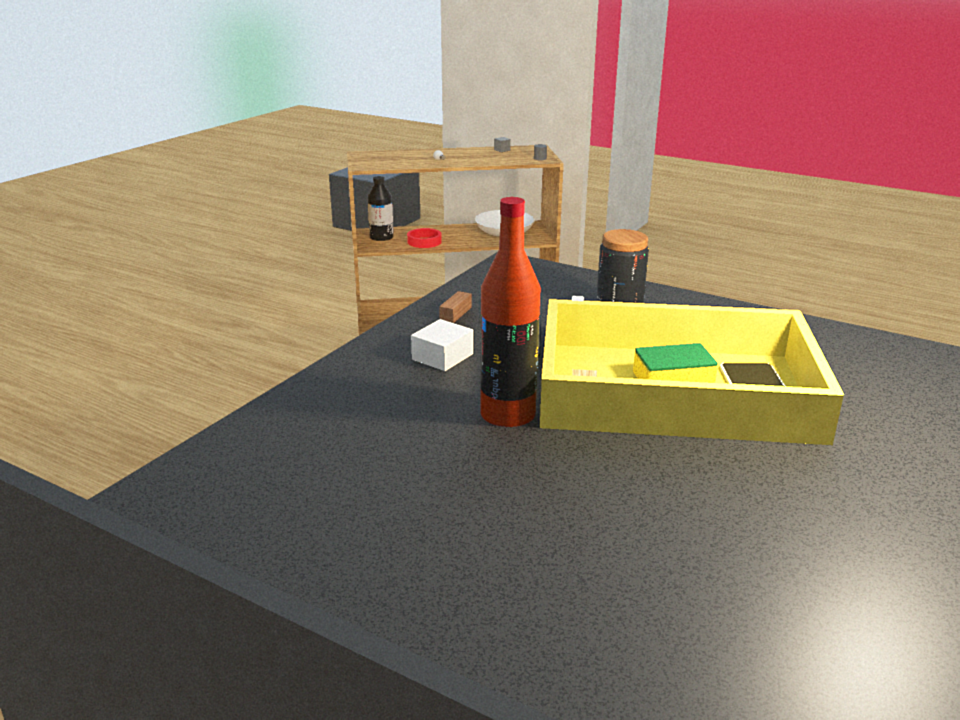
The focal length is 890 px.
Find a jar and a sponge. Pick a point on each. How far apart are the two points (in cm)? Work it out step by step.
Jar: at (622, 267), depth ≈ 143.9 cm
Sponge: at (675, 363), depth ≈ 126.0 cm
Offset in the image plane ≈ 16.2 cm
Depth offset = 143.9 - 126.0 = 17.9 cm
Straight-line distance = √(offset in the image plane² + depth offset²) = √(16.2² + 17.9²) = 24.1 cm
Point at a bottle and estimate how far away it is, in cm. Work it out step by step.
Position in the image: (510, 326)
Opposite edges: (510, 197), (510, 426)
Size in the image = 426 - 197 = 229 px
Actual size ≈ 30.6 cm
Depth = focal length × actual size / size in the image = 890 × 30.6 / 229 = 118.9 cm
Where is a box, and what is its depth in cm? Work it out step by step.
Position in the image: (442, 344)
Opposite edges: (411, 335), (471, 354)
Size in the image = √((471 - 411)² + (354 - 335)²) = 63 px
Actual size ≈ 9.8 cm
Depth = focal length × actual size / size in the image = 890 × 9.8 / 63 = 138.4 cm
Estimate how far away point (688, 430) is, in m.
1.164
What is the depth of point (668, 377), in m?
1.259
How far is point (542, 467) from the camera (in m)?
1.104
